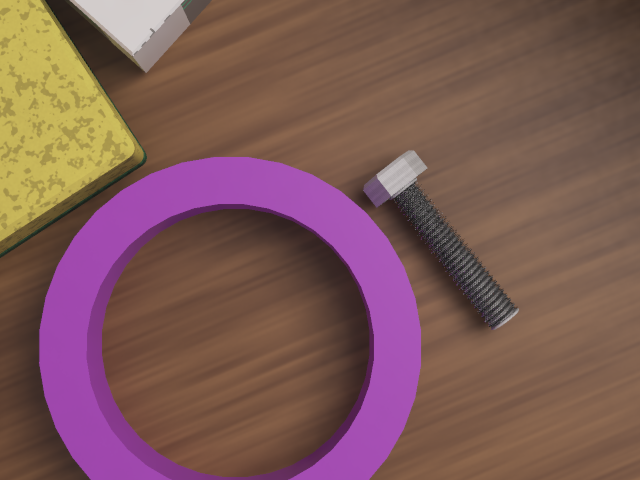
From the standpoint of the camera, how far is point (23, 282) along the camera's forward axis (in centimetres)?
35.4

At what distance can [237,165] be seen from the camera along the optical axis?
331mm

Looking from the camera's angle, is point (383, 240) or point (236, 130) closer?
point (383, 240)

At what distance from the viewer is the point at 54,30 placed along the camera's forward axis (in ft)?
1.079

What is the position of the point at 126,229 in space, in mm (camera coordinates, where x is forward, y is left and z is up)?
(331, 51, 3)

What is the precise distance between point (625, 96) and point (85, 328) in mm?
165

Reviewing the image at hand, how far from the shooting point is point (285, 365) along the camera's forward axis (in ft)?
1.161

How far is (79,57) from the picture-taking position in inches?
13.29

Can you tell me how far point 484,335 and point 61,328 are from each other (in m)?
0.118

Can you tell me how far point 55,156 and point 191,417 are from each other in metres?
0.083

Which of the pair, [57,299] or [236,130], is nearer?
[57,299]

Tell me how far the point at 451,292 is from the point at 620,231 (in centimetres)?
5.1

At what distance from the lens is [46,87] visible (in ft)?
1.074

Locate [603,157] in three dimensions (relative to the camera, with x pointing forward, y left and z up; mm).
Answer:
(356, -81, 24)

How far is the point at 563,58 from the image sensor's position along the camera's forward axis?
0.357m

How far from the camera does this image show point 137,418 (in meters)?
0.353
